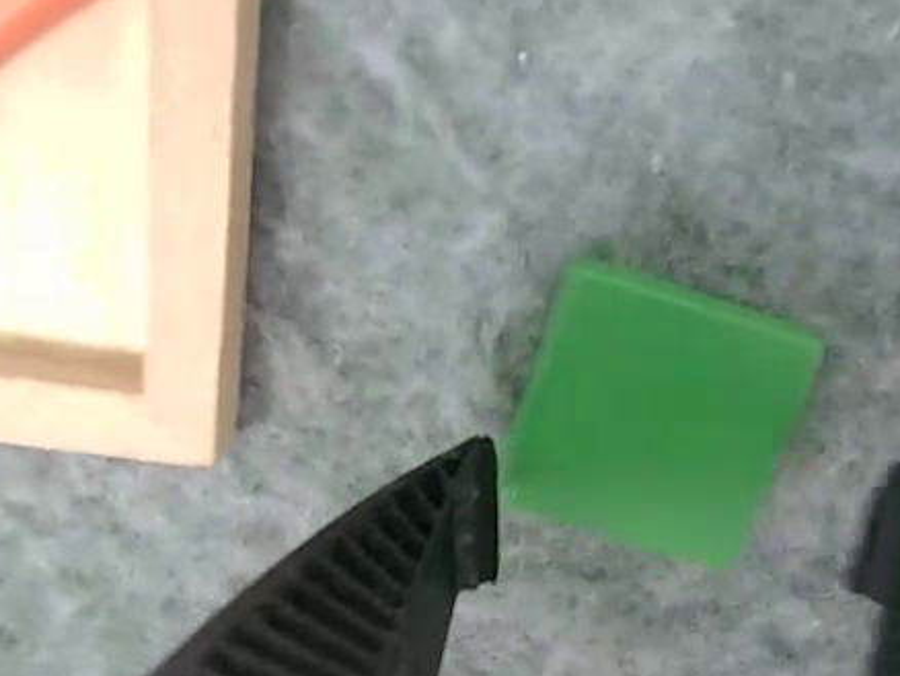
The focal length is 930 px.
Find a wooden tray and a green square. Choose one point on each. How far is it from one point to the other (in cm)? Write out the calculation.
Wooden tray: pixel (64, 224), depth ≈ 11.8 cm
Green square: pixel (658, 416), depth ≈ 12.7 cm
Gap in the image plane ≈ 8.0 cm
Depth gap = 12.7 - 11.8 = 0.9 cm
Straight-line distance = √(gap in the image plane² + depth gap²) = √(8.0² + 0.9²) = 8.1 cm
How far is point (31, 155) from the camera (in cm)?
11.6
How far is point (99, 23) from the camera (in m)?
0.111
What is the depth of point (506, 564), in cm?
13.8
